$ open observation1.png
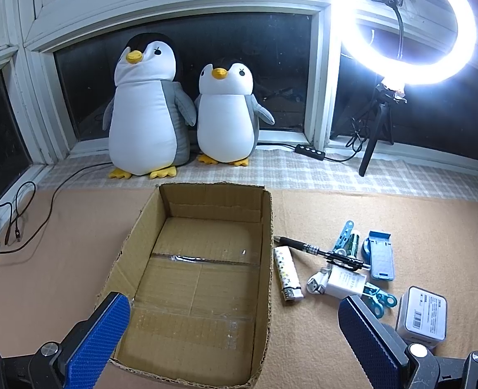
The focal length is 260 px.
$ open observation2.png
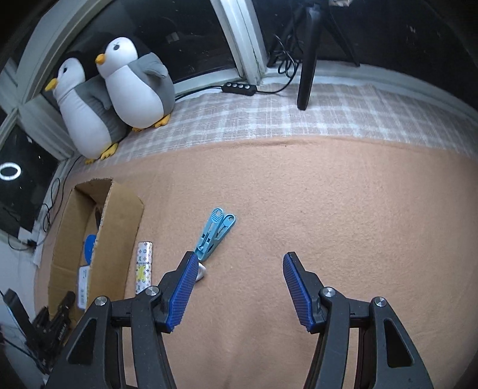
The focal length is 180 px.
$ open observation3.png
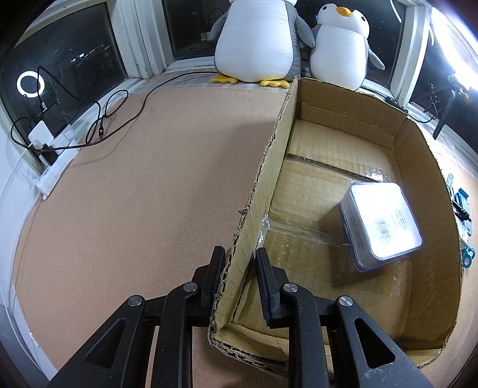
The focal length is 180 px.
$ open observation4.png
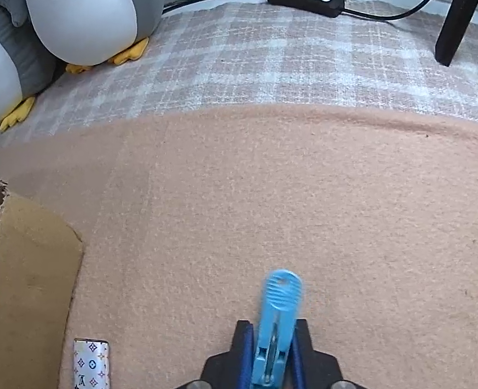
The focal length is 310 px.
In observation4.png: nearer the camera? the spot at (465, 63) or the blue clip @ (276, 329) the blue clip @ (276, 329)
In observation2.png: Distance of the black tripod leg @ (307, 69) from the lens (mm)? 184 mm
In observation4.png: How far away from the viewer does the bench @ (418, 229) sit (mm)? 124 mm
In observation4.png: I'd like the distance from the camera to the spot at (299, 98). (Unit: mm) 180 mm
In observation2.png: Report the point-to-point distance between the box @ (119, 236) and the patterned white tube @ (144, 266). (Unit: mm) 47 mm
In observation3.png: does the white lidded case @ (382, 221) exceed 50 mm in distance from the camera yep
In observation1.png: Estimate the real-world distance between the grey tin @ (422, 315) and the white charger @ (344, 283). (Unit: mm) 116 mm
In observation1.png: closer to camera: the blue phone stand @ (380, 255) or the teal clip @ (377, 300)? the teal clip
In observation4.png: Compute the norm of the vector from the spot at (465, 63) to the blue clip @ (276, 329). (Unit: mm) 224 mm
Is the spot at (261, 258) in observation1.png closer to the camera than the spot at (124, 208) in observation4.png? nope
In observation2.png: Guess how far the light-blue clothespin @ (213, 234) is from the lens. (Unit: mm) 169 mm
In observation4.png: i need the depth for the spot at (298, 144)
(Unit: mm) 161 mm
